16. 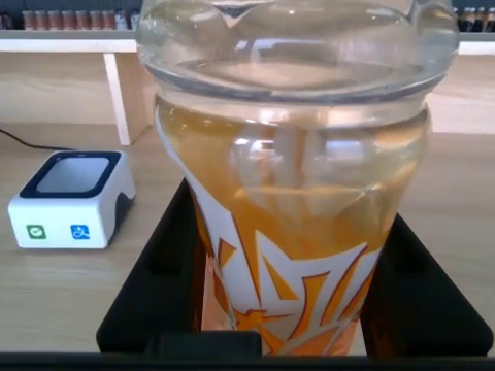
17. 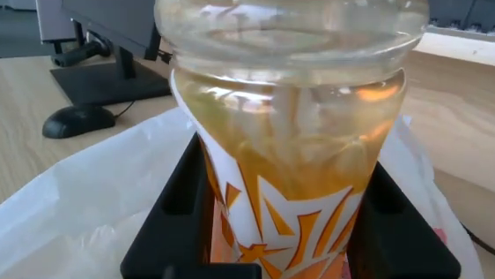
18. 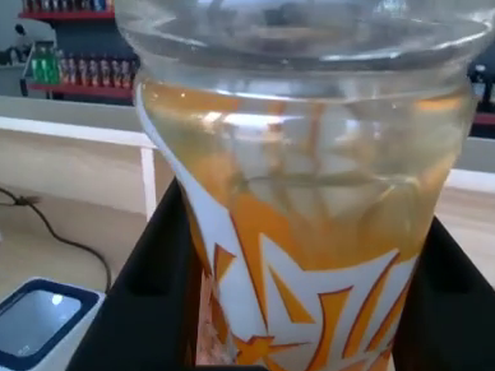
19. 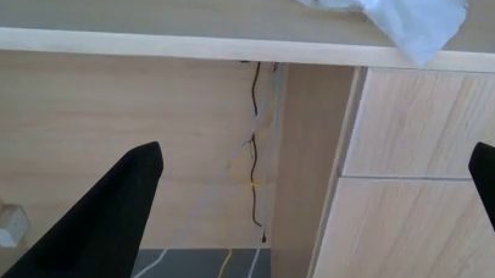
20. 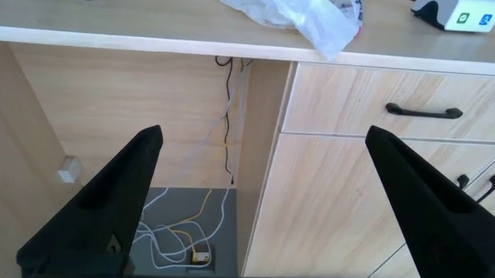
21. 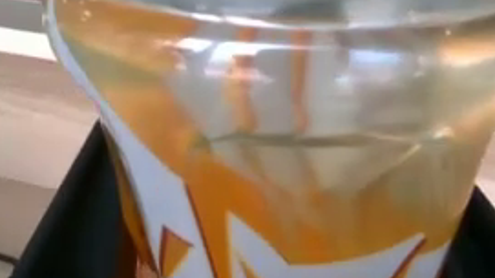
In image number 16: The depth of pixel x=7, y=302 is 266 mm.
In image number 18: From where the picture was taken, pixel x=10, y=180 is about 761 mm away.
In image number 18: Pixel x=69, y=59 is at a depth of 2247 mm.
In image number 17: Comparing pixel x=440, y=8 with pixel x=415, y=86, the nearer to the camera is pixel x=415, y=86.
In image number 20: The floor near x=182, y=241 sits 1109 mm from the camera.
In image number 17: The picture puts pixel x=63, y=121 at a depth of 334 mm.
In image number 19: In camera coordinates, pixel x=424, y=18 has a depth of 290 mm.
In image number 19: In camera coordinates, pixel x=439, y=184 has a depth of 421 mm.
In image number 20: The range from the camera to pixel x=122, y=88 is 913 mm.
